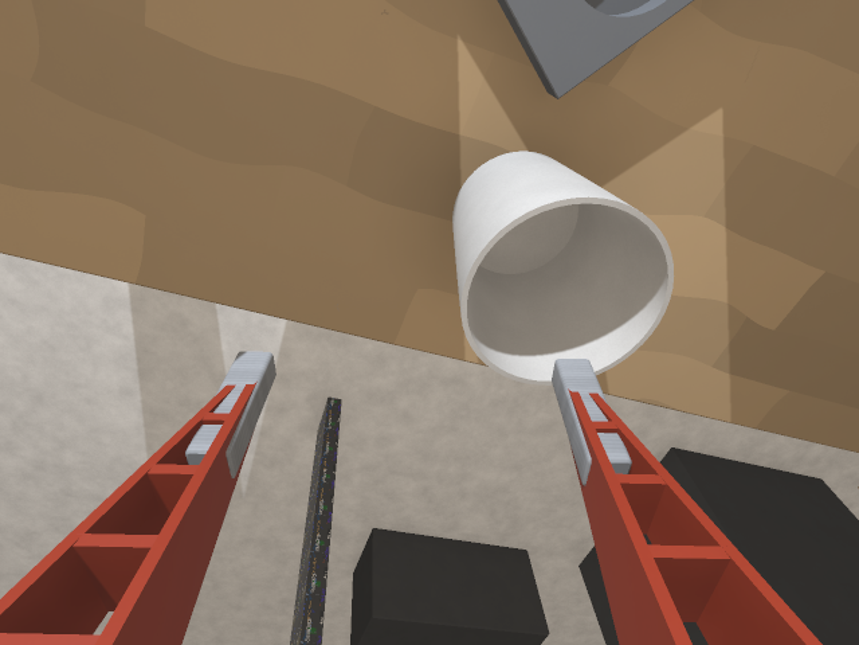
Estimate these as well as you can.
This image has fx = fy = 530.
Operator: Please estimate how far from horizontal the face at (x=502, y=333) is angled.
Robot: 85 degrees.
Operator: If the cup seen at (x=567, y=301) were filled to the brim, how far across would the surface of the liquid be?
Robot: 2.7 in.
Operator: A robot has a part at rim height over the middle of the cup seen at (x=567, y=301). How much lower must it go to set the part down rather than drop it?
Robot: 2.9 in.
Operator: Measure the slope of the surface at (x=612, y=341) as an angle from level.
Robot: 86 degrees.
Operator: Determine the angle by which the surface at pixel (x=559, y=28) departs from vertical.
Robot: 90 degrees.
